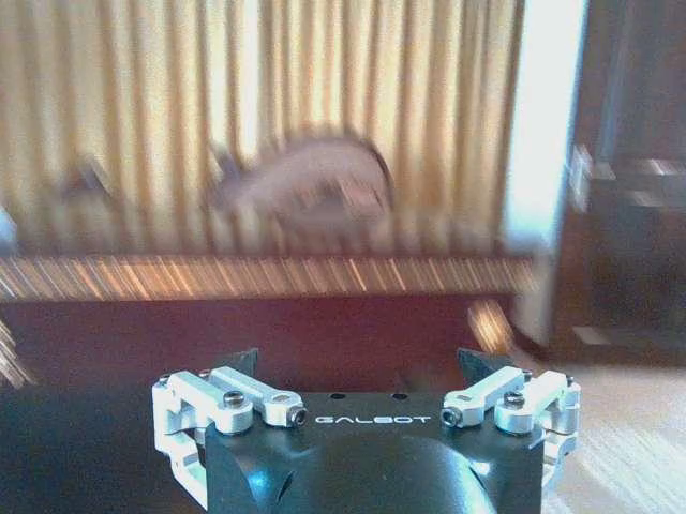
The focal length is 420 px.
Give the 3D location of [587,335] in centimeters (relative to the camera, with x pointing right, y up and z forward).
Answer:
(103.4, -31.5, 172.6)

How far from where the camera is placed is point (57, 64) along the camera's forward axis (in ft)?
6.43

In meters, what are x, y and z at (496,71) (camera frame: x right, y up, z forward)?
(0.851, 1.016, 2.239)

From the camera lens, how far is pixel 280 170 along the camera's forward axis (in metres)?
1.80

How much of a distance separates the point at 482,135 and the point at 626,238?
3.231ft

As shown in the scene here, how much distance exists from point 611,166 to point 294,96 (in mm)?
1479

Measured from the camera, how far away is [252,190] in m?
1.78

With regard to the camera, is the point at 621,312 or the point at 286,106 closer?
the point at 621,312

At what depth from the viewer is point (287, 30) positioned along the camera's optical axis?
81.87 inches

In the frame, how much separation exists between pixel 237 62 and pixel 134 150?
0.68 m

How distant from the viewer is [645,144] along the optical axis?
1.55m

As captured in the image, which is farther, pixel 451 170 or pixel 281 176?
pixel 451 170

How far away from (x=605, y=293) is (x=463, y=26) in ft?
4.98

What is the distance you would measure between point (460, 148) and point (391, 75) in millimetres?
545

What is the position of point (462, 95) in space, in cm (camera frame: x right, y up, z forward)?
(67.2, 89.0, 226.3)

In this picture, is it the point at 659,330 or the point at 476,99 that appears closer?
the point at 659,330

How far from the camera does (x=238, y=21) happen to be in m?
2.02

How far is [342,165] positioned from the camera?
1812mm

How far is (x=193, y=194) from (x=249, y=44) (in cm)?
79.6

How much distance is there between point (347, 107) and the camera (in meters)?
2.21

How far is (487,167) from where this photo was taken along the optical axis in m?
2.36
